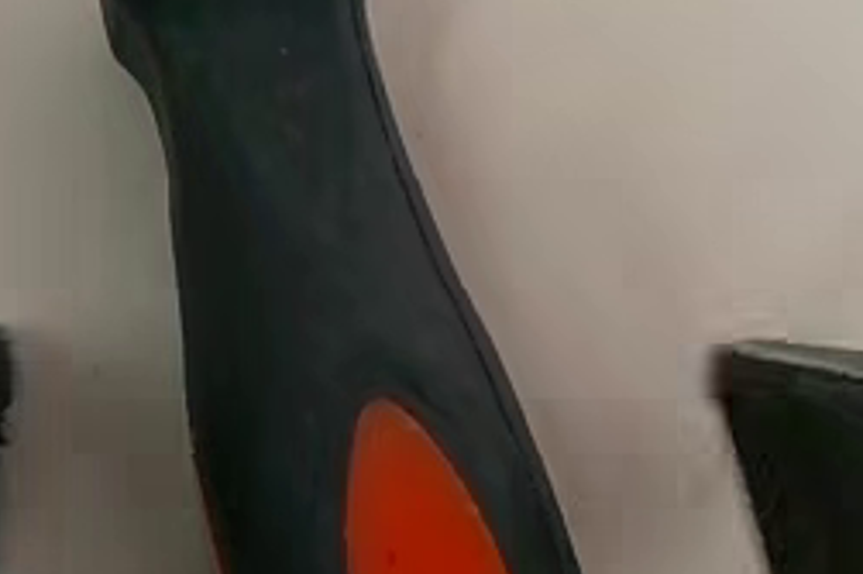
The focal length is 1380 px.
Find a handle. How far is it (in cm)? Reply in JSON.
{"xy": [397, 558], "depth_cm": 9.0}
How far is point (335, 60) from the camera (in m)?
0.10
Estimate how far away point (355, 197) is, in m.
0.09
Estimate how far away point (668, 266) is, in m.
0.11
